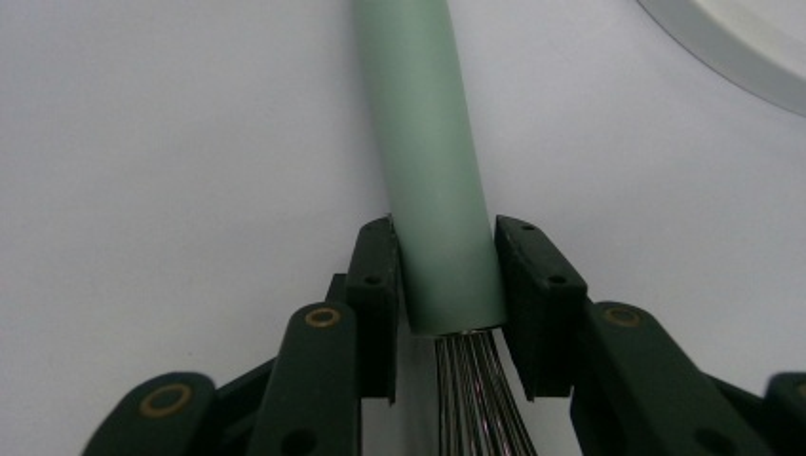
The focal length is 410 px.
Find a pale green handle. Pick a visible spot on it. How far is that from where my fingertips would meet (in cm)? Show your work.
Where the fingertips would meet: pixel (440, 235), depth ≈ 11.2 cm
Pale green handle: pixel (413, 76), depth ≈ 8.3 cm
Forward = object depth - fingertip depth = 8.3 - 11.2 = -2.9 cm
Right of the fingertips ≈ -0.8 cm
Down from the fingertips ≈ -3.2 cm
Distance = sqrt(forward^2 + right^2 + down^2) = sqrt((-2.9)^2 + (-0.8)^2 + (-3.2)^2) = 4.4 cm
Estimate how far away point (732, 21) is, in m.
0.117
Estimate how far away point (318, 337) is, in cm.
6.4
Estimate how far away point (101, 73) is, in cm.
11.3
